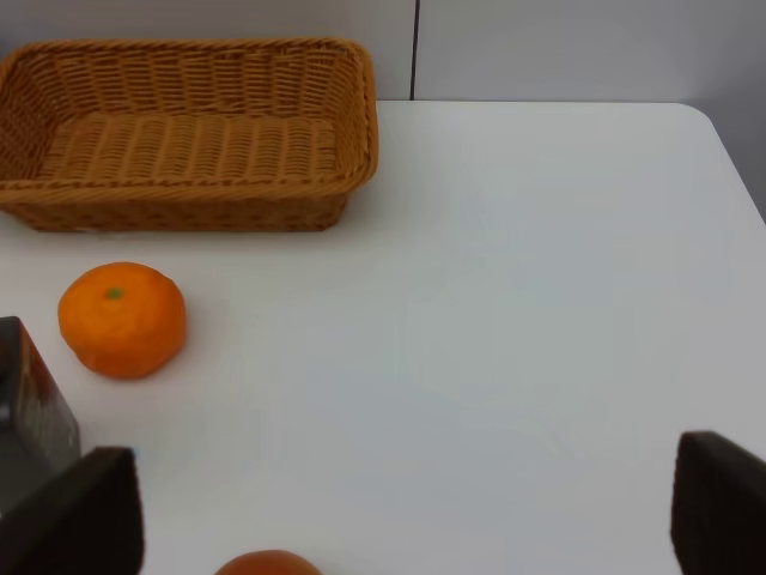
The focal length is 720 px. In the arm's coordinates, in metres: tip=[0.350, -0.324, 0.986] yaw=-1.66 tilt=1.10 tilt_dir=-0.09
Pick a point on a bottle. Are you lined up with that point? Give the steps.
Bottle: at (38, 424)
Spot straight below the gripper: below the picture
Gap right in the picture ~ -0.171 m
Gap up in the picture ~ 0.128 m
Picture right, in the arm's axes = (cos(yaw), sin(yaw)) = (cos(-1.66), sin(-1.66)) = (-0.089, -0.996)
Picture up, in the arm's axes = (-sin(yaw), cos(yaw)) = (0.996, -0.089)
Move = gap right * picture right + gap up * picture up = -0.171 * (-0.089, -0.996) + 0.128 * (0.996, -0.089) = (0.143, 0.159) m
New position = tip + move = (0.350, -0.324) + (0.143, 0.159) = (0.493, -0.165) m
Distance to move = sqrt(0.143**2 + 0.159**2) = 0.214 m
Lined up (within 0.02 m)? 0.214 >= 0.02, so no
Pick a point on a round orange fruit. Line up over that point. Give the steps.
Round orange fruit: at (123, 312)
Spot straight below the gripper: below the picture
Gap right in the picture ~ -0.157 m
Gap up in the picture ~ 0.217 m
Picture right, in the arm's axes = (cos(yaw), sin(yaw)) = (cos(-1.66), sin(-1.66)) = (-0.089, -0.996)
Picture up, in the arm's axes = (-sin(yaw), cos(yaw)) = (0.996, -0.089)
Move = gap right * picture right + gap up * picture up = -0.157 * (-0.089, -0.996) + 0.217 * (0.996, -0.089) = (0.230, 0.137) m
New position = tip + move = (0.350, -0.324) + (0.230, 0.137) = (0.580, -0.187) m
Distance to move = sqrt(0.230**2 + 0.137**2) = 0.268 m
Lined up already (within 0.02 m)? 0.268 >= 0.02, so no
